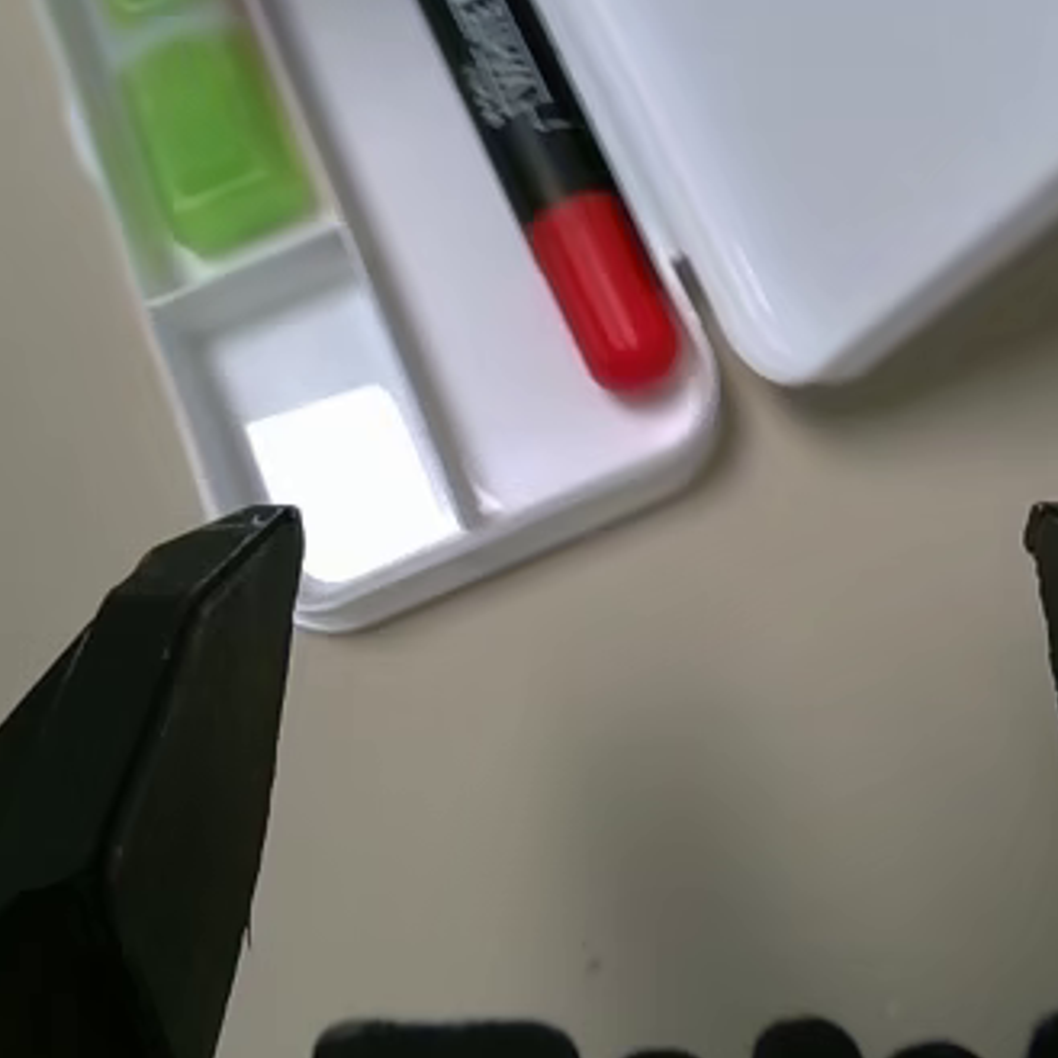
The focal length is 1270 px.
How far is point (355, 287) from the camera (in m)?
0.23
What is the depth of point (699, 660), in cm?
21.0
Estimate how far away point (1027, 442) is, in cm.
21.4
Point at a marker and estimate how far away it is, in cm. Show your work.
Pixel: (561, 188)
Edges: (470, 114), (563, 71)
Size in pixels = √((563 − 470)² + (114 − 71)²) = 102 px
True size ≈ 1.8 cm
Distance = focal length × true size / size in pixels = 1270 × 1.8 / 102 = 22.4 cm
